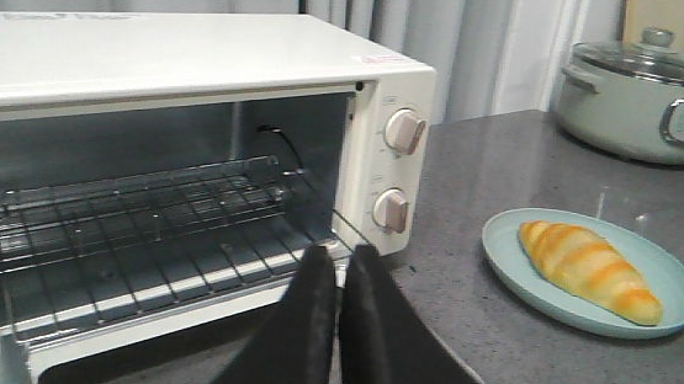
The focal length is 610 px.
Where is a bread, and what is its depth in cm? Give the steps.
Position in the image: (577, 259)
Edges: (578, 296), (605, 242)
Size in the image = √((605 − 578)² + (296 − 242)²) = 60 px
Physical size ≈ 5.7 cm
Distance = focal length × physical size ÷ size in the image = 610 × 5.7 ÷ 60 = 58.0 cm
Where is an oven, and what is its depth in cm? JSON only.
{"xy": [149, 165], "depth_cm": 62.1}
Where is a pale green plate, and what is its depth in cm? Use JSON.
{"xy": [667, 276], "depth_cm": 61.3}
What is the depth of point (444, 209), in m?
0.70
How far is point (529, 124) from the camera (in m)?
1.02
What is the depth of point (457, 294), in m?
0.55
